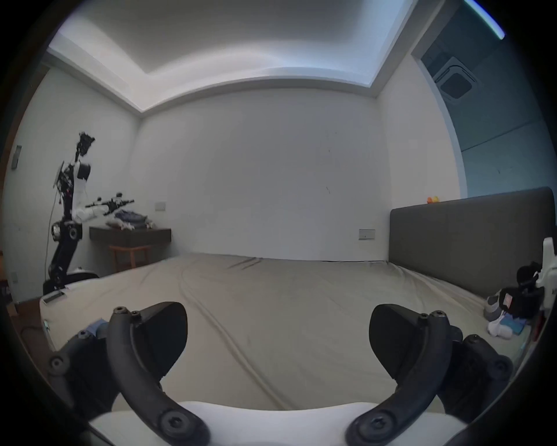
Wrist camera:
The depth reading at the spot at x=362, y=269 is 1.13 meters.
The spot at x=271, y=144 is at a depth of 1.47 meters.
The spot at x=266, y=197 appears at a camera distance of 1.48 meters.
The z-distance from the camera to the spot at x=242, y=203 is 1.49 meters.
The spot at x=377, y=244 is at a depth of 1.40 meters.
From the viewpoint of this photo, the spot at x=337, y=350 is 0.35 meters away.
